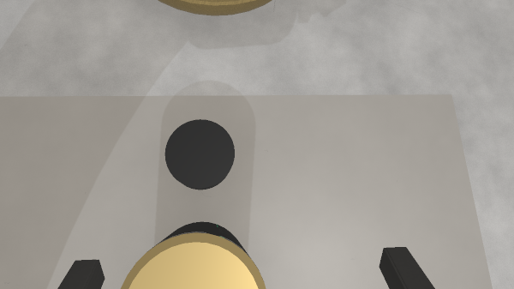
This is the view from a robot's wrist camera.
closest to fingertips between the can at (194, 281) and the surface at (107, 260) ... The can at (194, 281)
TCP lateral offset to the cylinder at (200, 153) ... Left: 3.1 cm
gripper approach offset of the cylinder at (200, 153) ... 13.2 cm
